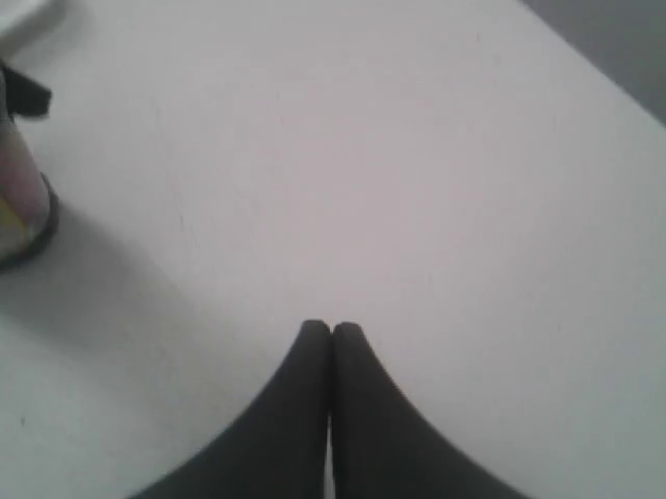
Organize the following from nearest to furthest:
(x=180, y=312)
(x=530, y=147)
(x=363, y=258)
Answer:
(x=180, y=312)
(x=363, y=258)
(x=530, y=147)

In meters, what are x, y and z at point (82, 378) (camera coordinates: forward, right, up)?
(0.272, -0.131, -0.080)

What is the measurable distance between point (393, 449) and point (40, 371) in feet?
0.843

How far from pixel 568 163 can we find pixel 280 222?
247mm

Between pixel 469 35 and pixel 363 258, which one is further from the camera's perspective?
pixel 469 35

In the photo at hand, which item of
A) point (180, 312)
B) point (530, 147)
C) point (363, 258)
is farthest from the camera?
point (530, 147)

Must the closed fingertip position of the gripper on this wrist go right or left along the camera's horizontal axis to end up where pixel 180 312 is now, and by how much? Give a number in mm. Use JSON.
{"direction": "left", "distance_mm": 86}

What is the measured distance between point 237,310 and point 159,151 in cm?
11.1

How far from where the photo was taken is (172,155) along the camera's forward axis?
322mm

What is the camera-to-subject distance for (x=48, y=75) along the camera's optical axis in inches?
12.32

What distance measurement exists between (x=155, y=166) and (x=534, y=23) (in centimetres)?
34.9

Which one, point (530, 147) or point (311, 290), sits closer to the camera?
point (311, 290)

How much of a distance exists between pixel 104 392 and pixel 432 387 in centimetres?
19.3

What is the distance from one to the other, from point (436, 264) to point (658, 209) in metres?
0.219

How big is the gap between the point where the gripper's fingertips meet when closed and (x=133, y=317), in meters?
0.201

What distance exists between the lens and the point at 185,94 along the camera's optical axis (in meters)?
0.337

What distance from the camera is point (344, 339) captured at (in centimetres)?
10.7

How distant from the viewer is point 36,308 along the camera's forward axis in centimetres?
27.5

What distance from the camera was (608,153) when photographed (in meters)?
0.435

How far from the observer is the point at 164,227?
1.009 ft

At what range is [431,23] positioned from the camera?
0.420 meters

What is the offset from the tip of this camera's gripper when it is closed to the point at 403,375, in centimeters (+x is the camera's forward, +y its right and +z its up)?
(20.5, 4.6, -6.2)

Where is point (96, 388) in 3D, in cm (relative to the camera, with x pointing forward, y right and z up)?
(27.3, -12.4, -8.5)

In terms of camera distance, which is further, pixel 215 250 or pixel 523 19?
pixel 523 19

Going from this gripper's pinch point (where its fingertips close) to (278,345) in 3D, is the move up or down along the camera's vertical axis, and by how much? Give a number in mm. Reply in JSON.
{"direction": "down", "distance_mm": 39}

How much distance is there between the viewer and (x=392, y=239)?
35.0cm

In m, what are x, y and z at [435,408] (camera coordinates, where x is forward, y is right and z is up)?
(0.325, 0.066, -0.114)
